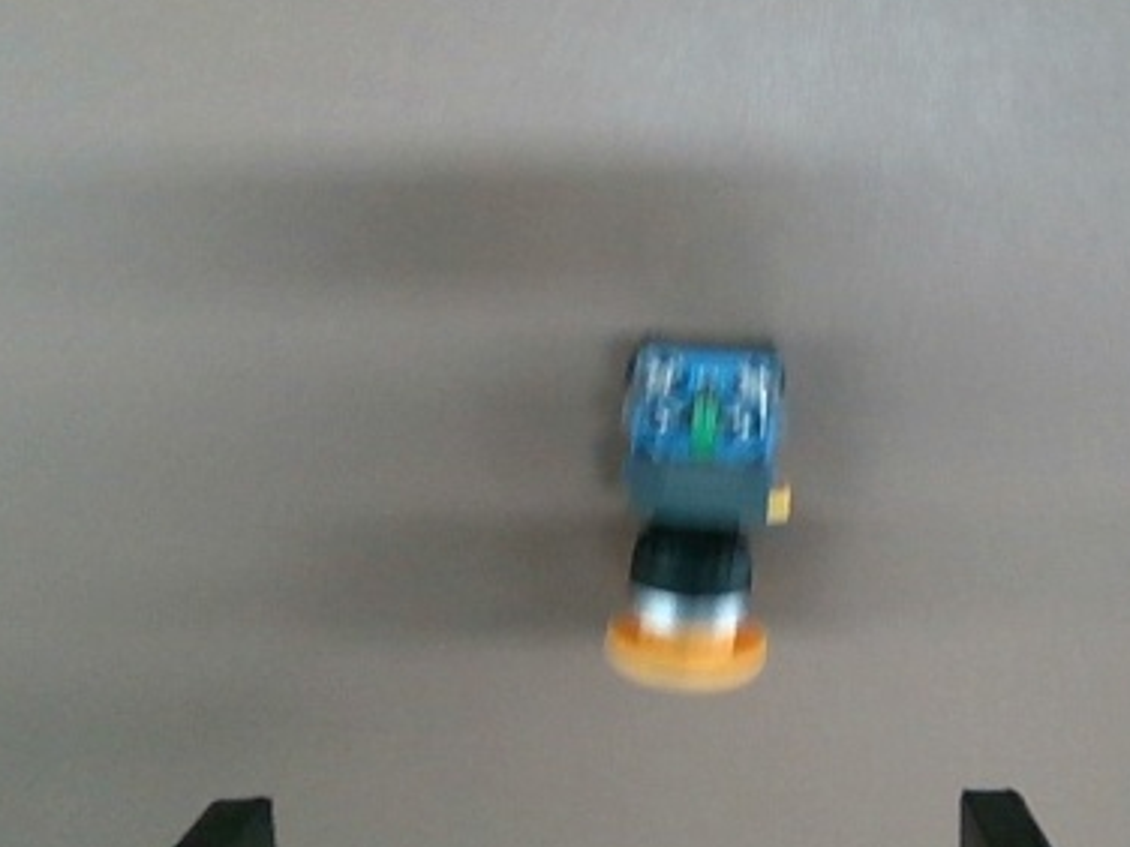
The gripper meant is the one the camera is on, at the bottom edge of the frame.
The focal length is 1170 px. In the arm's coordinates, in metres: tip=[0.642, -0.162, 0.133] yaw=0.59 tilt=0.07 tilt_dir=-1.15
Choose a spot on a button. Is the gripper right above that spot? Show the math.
Button: at (695, 509)
Spot straight below the gripper: (650, 560)
Gap right in the image ≈ 0.011 m
Gap up in the image ≈ 0.012 m
Image right, in the arm's axes = (cos(yaw), sin(yaw)) = (cos(0.59), sin(0.59)) = (0.831, 0.556)
Image up, in the arm's axes = (-sin(yaw), cos(yaw)) = (-0.556, 0.831)
Move = gap right × image right + gap up × image up = 0.011 × (0.831, 0.556) + 0.012 × (-0.556, 0.831) = (0.002, 0.016) m
Target = tip + move = (0.642, -0.162) + (0.002, 0.016) = (0.644, -0.146) m
Length of the move = √(0.002² + 0.016²) = 0.016 m
Lined up (within 0.02 m)? 0.016 < 0.02, so yes
